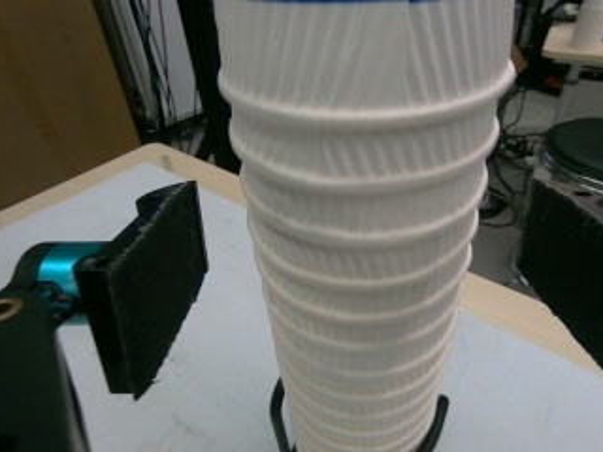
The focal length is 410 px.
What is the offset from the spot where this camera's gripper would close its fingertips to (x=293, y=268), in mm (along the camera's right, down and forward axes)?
(-19, 6, 8)

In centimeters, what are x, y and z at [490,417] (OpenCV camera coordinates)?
(15.4, 15.6, 32.1)

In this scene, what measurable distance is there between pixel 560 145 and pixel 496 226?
2.260 ft

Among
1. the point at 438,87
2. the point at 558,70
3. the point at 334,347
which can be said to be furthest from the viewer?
the point at 558,70

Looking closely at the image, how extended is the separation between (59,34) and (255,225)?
194.8 cm

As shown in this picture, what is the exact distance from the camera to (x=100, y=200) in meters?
0.627

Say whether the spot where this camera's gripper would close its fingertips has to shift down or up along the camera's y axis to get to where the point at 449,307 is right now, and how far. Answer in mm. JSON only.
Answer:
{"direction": "down", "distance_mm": 21}

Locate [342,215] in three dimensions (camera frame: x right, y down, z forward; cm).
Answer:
(1.0, -0.3, 10.0)

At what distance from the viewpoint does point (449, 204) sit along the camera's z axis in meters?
0.103

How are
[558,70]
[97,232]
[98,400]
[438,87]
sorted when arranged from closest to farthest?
[438,87] → [98,400] → [97,232] → [558,70]

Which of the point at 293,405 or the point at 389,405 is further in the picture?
the point at 293,405

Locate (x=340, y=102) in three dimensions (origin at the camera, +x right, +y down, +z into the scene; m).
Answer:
(0.008, -0.025, 0.084)

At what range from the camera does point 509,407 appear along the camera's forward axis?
1.067 ft

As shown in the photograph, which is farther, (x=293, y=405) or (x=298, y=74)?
(x=293, y=405)

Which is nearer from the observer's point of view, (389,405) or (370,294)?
(370,294)

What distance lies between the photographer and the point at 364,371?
139mm

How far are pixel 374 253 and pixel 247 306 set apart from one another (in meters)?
0.349

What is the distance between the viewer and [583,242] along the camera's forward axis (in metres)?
0.082

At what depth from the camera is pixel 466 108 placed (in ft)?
0.287

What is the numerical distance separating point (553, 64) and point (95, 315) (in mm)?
2877

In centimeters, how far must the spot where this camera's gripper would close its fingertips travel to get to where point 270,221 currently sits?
2.6

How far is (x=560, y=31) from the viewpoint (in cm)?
117.2

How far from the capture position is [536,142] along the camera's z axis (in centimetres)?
182.7

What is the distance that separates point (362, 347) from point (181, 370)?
30.0 centimetres

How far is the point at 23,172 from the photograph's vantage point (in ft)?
5.868

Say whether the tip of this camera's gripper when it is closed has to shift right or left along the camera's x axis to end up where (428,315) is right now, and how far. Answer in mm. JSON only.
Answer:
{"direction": "right", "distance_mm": 24}

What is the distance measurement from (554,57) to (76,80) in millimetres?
1779
